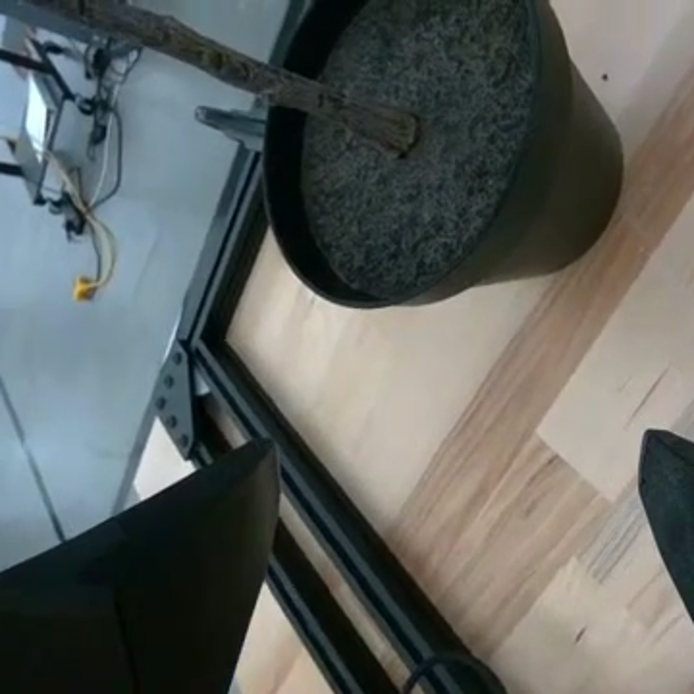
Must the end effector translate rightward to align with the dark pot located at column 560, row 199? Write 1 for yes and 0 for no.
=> 1
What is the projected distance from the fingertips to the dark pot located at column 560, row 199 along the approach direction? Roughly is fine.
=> approx. 11 centimeters
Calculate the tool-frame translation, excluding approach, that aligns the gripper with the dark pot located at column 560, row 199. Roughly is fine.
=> right: 4 centimeters and up: 3 centimeters
